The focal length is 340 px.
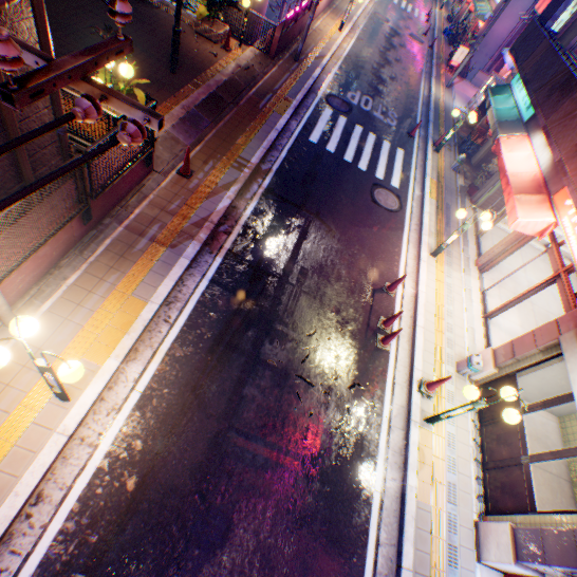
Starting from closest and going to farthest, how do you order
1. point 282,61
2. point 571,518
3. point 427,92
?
point 571,518 → point 282,61 → point 427,92

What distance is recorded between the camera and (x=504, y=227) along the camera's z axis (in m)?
14.4

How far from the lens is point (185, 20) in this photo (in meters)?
13.9

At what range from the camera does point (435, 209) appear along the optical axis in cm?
1330

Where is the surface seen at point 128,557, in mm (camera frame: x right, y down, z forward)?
(-2391, 4027, 5165)

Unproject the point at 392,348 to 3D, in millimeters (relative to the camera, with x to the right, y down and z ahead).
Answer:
(2816, 1607, 9049)

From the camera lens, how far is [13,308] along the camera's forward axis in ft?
20.3

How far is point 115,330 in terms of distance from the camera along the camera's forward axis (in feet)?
21.8

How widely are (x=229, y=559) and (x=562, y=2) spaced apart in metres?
19.4

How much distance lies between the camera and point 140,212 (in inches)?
327

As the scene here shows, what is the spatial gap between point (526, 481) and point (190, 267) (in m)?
8.45

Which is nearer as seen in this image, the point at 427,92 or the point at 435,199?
the point at 435,199

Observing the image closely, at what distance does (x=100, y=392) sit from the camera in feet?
19.8

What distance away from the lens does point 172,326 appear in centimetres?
730

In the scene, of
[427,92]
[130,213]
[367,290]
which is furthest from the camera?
[427,92]

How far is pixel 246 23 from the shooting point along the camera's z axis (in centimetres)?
1366

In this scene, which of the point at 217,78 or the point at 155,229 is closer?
the point at 155,229

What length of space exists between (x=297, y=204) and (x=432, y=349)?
595 centimetres

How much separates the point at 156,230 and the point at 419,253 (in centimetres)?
838

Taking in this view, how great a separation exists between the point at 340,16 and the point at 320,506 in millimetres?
27419

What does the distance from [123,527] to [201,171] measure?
329 inches

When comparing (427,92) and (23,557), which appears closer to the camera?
(23,557)

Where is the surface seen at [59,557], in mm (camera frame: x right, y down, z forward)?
(-3246, 3822, 4931)
